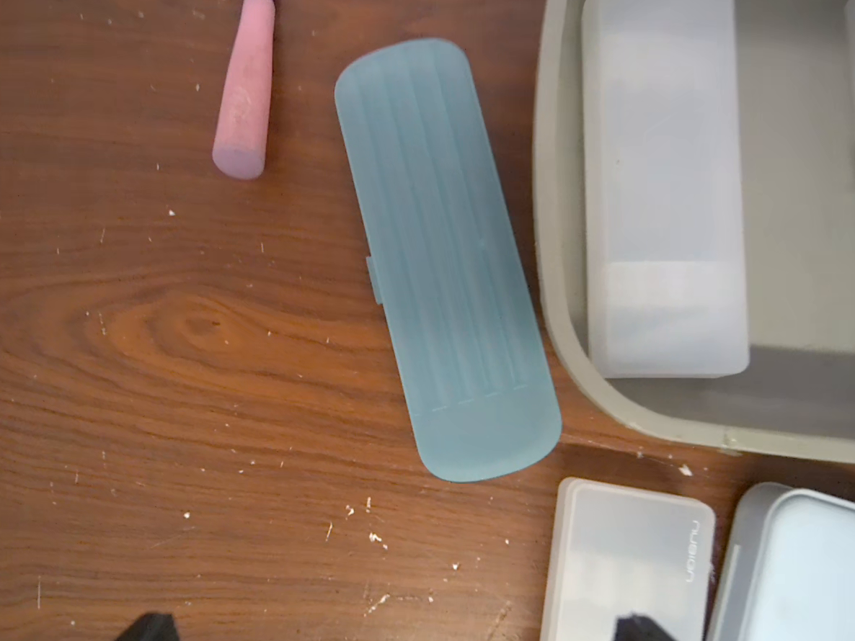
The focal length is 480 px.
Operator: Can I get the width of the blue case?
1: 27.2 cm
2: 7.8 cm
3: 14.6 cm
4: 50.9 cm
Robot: 2: 7.8 cm
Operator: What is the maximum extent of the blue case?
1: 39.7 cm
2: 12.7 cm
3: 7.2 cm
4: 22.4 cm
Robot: 4: 22.4 cm
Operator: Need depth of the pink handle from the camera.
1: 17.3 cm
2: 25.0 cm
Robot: 2: 25.0 cm
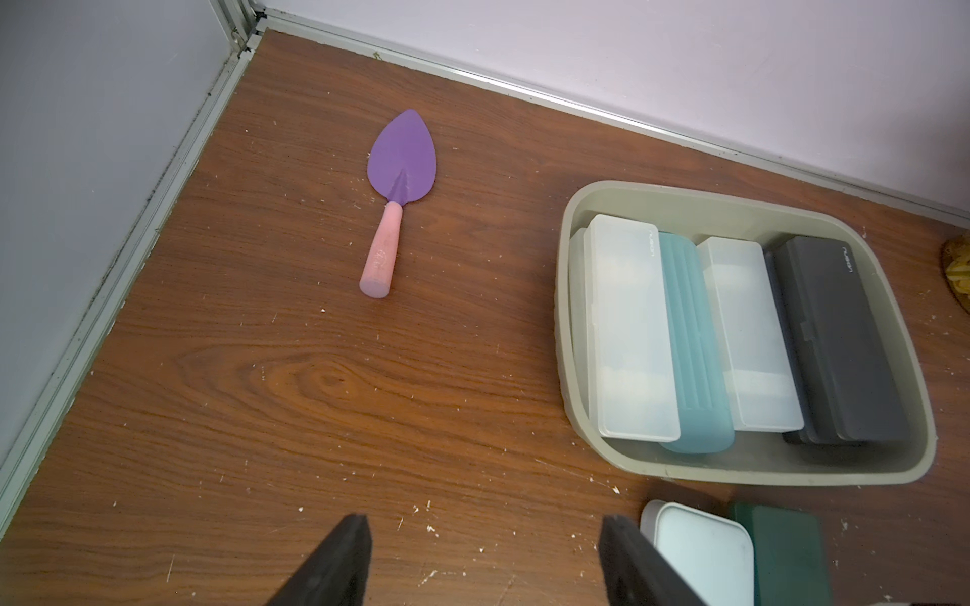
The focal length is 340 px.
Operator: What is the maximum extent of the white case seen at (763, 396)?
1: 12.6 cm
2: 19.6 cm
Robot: 2: 19.6 cm
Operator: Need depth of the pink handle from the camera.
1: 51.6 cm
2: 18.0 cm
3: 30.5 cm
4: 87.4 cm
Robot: 3: 30.5 cm
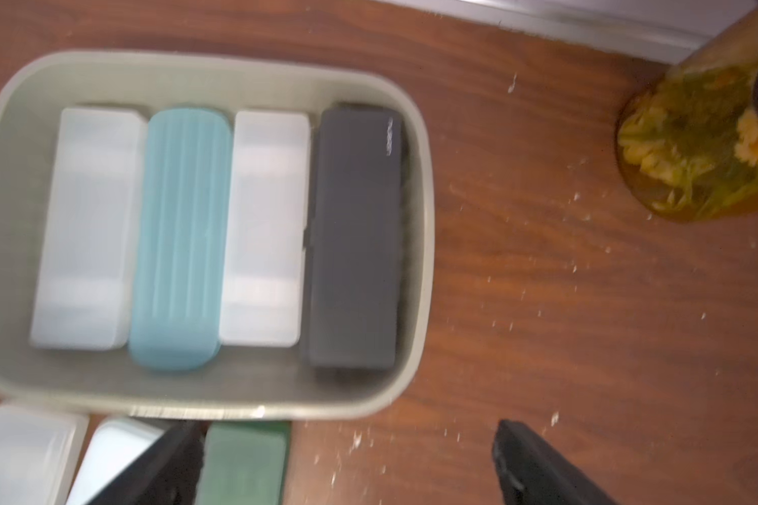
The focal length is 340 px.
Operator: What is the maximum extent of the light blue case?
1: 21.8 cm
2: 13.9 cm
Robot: 1: 21.8 cm
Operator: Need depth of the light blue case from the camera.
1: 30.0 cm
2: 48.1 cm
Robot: 1: 30.0 cm
